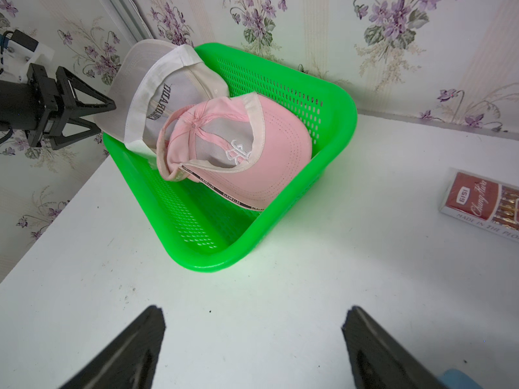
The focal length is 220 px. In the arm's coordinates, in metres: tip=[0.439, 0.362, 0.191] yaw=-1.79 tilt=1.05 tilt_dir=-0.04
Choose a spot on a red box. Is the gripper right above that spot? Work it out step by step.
Red box: pixel (488, 202)
Where the gripper would land: (298, 331)
Gap right in the picture ≈ 0.216 m
Gap up in the picture ≈ 0.111 m
Picture right, in the arm's axes = (cos(yaw), sin(yaw)) = (cos(-1.79), sin(-1.79)) = (-0.217, -0.976)
Picture up, in the arm's axes = (-sin(yaw), cos(yaw)) = (0.976, -0.217)
Move = gap right · picture right + gap up · picture up = 0.216 · (-0.217, -0.976) + 0.111 · (0.976, -0.217) = (0.061, -0.235) m
New position = tip + move = (0.439, 0.362) + (0.061, -0.235) = (0.500, 0.127) m
Distance to move = √(0.061² + (-0.235)²) = 0.243 m
Lined up (within 0.02 m)? 0.243 ≥ 0.02, so no
